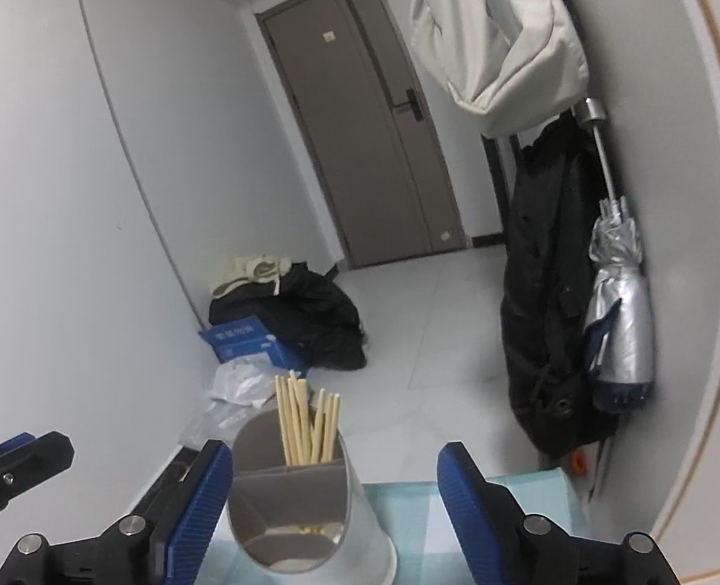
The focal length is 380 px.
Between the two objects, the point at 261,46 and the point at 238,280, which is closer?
the point at 238,280

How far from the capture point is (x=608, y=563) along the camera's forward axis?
0.188ft

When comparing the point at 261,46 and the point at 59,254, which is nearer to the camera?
the point at 59,254

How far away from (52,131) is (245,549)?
1.327 meters

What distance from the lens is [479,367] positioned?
125.6 centimetres

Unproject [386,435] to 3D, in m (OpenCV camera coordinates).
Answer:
(0.084, 0.422, 1.077)

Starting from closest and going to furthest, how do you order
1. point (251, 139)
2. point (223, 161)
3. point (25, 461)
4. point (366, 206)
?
point (25, 461), point (223, 161), point (251, 139), point (366, 206)

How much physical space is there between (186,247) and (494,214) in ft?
6.002

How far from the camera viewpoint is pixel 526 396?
47.5 cm

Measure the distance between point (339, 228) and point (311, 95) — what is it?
0.963 meters

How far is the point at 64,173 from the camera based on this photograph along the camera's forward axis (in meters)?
0.912

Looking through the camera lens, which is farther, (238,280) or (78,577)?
(238,280)

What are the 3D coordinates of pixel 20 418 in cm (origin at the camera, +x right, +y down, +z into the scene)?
(-89.3, 29.4, 66.7)

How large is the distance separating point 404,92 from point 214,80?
3.683 feet

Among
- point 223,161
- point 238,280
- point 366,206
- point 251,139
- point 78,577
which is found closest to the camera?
point 78,577

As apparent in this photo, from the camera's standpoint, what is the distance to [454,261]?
7.569 feet

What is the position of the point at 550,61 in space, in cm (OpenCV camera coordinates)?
(18.2, -22.6, 28.3)

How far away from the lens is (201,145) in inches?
62.47

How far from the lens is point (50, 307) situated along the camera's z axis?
0.829m

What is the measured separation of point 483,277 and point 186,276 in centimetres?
145.1

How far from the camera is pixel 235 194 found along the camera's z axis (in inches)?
70.04

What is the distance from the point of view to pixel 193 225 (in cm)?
147.1

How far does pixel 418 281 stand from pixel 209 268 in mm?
1156
